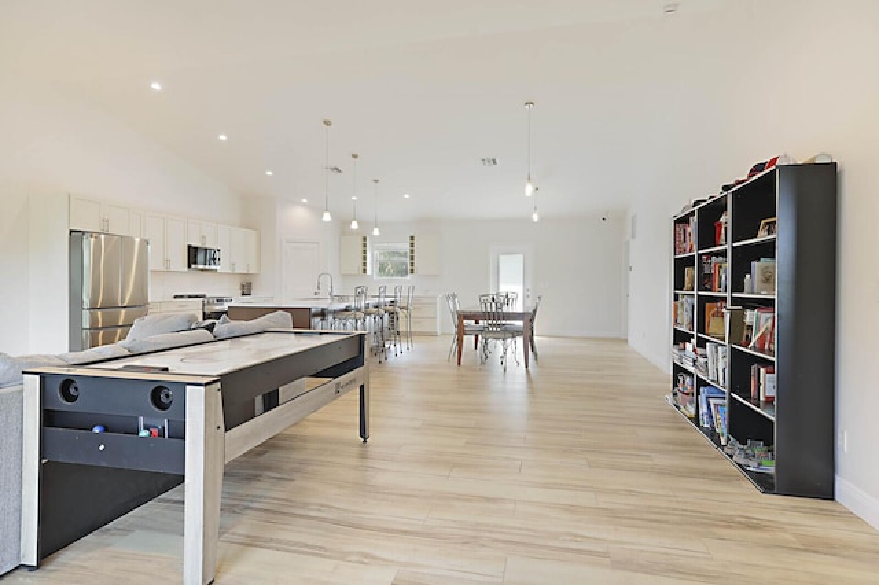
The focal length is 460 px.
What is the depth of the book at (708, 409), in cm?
344.3
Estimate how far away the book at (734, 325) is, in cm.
298.8
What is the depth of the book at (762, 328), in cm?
269.9
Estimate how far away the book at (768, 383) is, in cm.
274.4
